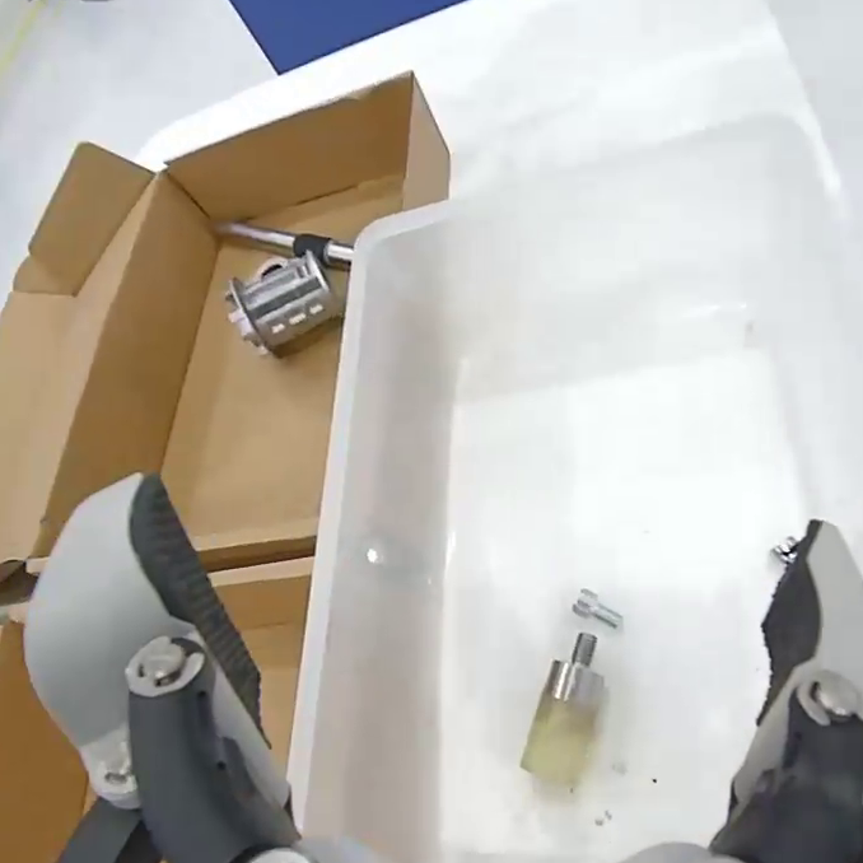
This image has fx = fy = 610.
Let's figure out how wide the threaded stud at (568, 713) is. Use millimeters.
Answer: 25 millimeters
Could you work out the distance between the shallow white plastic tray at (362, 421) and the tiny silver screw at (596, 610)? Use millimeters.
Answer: 131 millimeters
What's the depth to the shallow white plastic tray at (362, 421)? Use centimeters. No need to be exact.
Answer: 26 centimeters
